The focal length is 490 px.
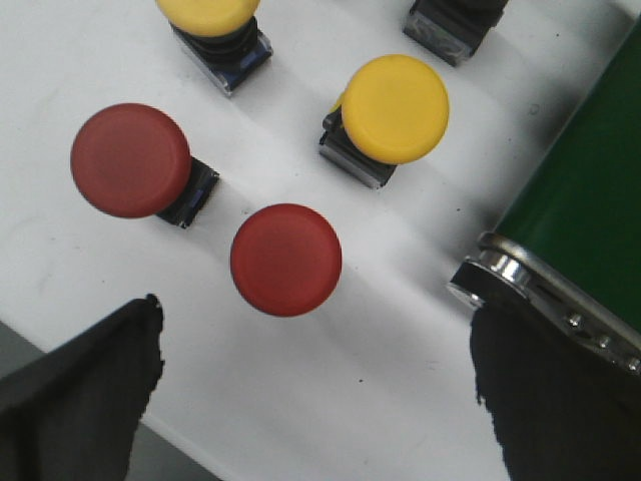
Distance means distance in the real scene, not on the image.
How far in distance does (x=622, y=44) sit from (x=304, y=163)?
143 millimetres

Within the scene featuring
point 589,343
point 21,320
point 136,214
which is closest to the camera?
point 136,214

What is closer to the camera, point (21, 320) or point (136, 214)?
point (136, 214)

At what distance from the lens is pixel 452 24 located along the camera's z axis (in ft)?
0.73

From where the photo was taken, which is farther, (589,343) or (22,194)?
(22,194)

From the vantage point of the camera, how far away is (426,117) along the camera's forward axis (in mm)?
172

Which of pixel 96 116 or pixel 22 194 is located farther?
pixel 22 194

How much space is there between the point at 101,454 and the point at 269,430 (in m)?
0.16

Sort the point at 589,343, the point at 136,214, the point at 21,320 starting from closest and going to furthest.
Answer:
the point at 136,214 → the point at 589,343 → the point at 21,320

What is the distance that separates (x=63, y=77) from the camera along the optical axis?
235 millimetres

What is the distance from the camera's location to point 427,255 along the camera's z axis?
24.7 cm

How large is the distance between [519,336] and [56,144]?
21.9 centimetres

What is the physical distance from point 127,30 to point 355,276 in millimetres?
162

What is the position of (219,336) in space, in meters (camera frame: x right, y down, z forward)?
(-0.049, 0.056, 0.235)

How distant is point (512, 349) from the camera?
103 mm

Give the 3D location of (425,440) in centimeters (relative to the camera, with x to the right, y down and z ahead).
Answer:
(5.1, 10.9, 24.3)

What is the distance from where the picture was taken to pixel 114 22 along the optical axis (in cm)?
23.8

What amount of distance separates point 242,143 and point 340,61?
6.4cm

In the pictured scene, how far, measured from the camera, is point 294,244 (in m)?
0.17

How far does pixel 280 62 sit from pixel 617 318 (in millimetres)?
183

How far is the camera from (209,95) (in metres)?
0.24

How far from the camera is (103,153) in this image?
0.530ft

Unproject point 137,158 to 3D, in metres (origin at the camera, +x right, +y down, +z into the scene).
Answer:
(-0.060, -0.020, 0.162)
